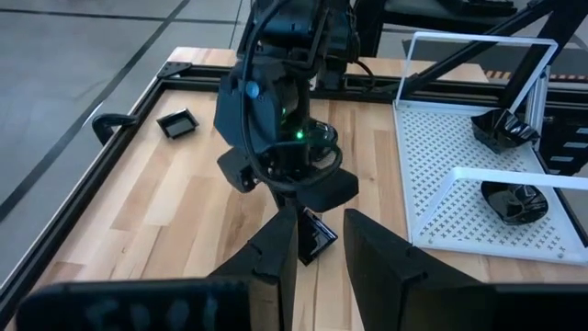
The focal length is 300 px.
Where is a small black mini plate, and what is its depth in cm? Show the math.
Location: (178, 123)
Edge pixels: (163, 130), (193, 117)
Span in pixels = √((193 − 163)² + (130 − 117)²) = 33 px
True span ≈ 6.0 cm
Distance = focal length × true span ÷ span in pixels = 300 × 6.0 ÷ 33 = 54.5 cm
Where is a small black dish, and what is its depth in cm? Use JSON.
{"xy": [517, 201], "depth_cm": 42.1}
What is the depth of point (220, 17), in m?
2.857
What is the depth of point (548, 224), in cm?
43.2
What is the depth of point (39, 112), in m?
1.957
